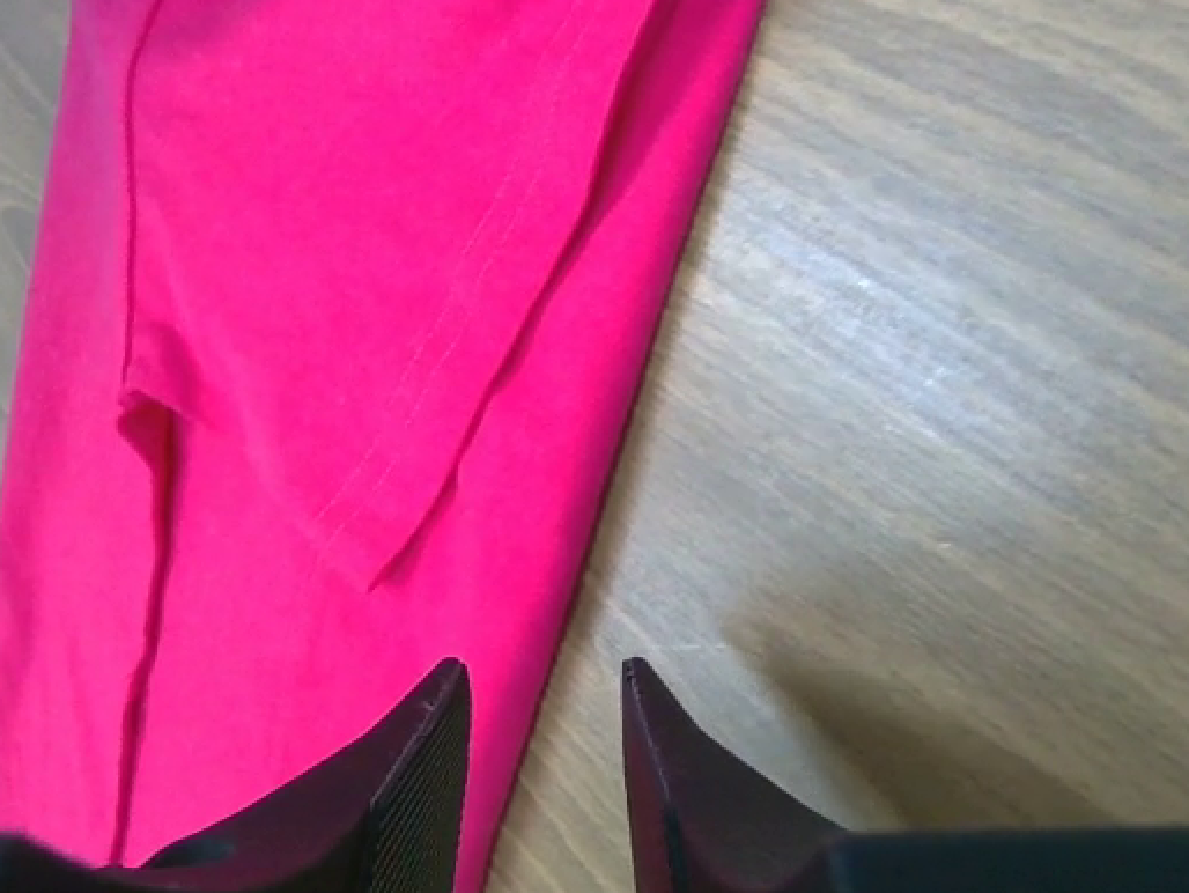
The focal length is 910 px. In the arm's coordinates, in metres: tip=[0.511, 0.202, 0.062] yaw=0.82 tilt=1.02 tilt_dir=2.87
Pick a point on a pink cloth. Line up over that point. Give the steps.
Pink cloth: at (357, 246)
Spot straight below the gripper: (669, 652)
Error right in the picture ≈ -0.076 m
Error up in the picture ≈ 0.093 m
Picture right, in the arm's axes = (cos(yaw), sin(yaw)) = (cos(0.82), sin(0.82)) = (0.682, 0.731)
Picture up, in the arm's axes = (-sin(yaw), cos(yaw)) = (-0.731, 0.682)
Move = error right × picture right + error up × picture up = -0.076 × (0.682, 0.731) + 0.093 × (-0.731, 0.682) = (-0.120, 0.008) m
Target = tip + move = (0.511, 0.202) + (-0.120, 0.008) = (0.391, 0.210) m
Distance to move = √((-0.120)² + 0.008²) = 0.120 m
Lined up already (within 0.02 m)? 0.120 ≥ 0.02, so no
